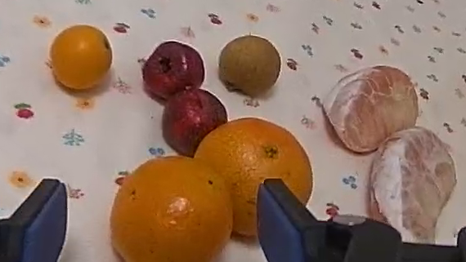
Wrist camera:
Query: How wide is the brownish round fruit seen at (247, 60), so I know how far to open the claw? Give it in centimetres. Roughly is fine. Write numbers in words.
Result: Three centimetres
Query: Which object lies further away from the lens, the large orange seen at (170, 219) or the brownish round fruit seen at (247, 60)?
Result: The brownish round fruit
Query: What's the distance from my viewpoint to the small orange fruit seen at (79, 53)? Give it in centimetres. Roughly is fine. Write numbers in words.
Result: Twenty-three centimetres
Query: How far is it from the large orange seen at (170, 219) over to the small orange fruit seen at (79, 53)? Give it in centimetres. Roughly is fine. Write numbers in words.
Result: Eight centimetres
